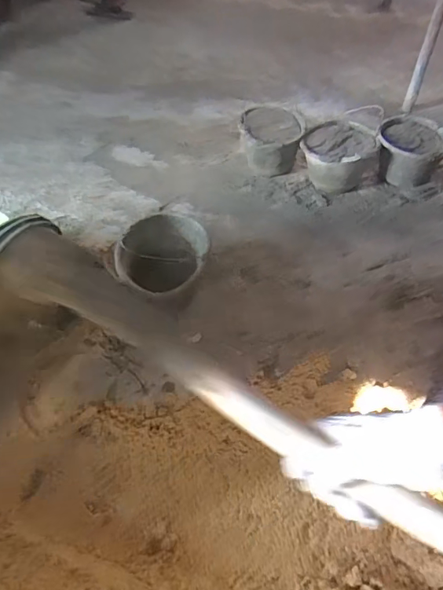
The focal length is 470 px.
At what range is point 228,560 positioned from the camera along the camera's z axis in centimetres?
82.0

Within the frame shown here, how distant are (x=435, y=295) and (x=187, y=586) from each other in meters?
0.931

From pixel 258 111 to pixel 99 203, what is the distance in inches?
24.73

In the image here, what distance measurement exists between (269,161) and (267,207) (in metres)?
0.156

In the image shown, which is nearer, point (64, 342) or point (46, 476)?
point (46, 476)

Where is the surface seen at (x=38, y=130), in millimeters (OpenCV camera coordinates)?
(-666, -604, 1724)

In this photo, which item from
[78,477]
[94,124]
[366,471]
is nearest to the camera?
[366,471]

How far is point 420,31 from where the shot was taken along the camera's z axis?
2281mm

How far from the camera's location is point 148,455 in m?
0.971

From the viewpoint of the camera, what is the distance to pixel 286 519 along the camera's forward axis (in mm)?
844

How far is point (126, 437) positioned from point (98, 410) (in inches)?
4.05

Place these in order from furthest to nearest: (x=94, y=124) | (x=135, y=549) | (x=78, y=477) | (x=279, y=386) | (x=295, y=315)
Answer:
1. (x=94, y=124)
2. (x=295, y=315)
3. (x=279, y=386)
4. (x=78, y=477)
5. (x=135, y=549)

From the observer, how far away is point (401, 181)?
1.504 m

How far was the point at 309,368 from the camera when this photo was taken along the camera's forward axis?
1.133 meters

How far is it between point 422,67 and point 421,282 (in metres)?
0.998

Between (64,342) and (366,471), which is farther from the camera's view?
(64,342)

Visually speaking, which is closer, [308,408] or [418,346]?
[308,408]

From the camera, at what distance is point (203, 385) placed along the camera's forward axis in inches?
18.52

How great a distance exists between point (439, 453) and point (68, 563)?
696 millimetres

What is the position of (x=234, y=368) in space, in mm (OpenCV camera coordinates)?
(33, 173, 1133)

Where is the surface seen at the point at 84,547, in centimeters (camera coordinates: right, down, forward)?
(-23.8, 44.2, 88.6)

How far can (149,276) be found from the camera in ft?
3.605

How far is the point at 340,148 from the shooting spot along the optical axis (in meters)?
1.482
